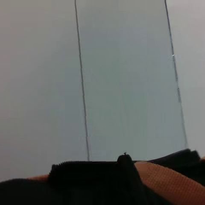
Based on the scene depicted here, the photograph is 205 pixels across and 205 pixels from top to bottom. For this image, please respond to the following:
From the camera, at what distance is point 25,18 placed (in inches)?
18.12

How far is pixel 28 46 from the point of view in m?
0.458

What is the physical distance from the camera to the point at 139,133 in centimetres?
63.2

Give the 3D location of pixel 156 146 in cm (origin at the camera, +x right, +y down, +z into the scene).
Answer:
(13.6, 11.1, 66.9)

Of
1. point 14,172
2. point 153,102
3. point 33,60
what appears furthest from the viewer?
point 153,102

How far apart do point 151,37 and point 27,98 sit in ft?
1.390

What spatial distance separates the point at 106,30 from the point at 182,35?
291 millimetres

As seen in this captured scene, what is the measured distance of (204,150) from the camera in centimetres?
72.1

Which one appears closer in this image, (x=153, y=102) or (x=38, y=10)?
(x=38, y=10)

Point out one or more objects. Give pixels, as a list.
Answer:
- zipper (84, 164)
- orange-brown strap (169, 179)

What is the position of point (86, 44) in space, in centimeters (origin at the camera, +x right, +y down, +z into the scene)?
(-3.4, -12.1, 54.4)

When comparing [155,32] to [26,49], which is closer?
[26,49]

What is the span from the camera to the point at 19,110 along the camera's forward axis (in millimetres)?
429

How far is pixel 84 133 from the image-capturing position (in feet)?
1.708

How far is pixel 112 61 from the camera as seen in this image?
0.592 m

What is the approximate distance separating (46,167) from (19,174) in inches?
1.99

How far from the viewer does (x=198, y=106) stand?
736 mm

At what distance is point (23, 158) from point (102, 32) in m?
0.321
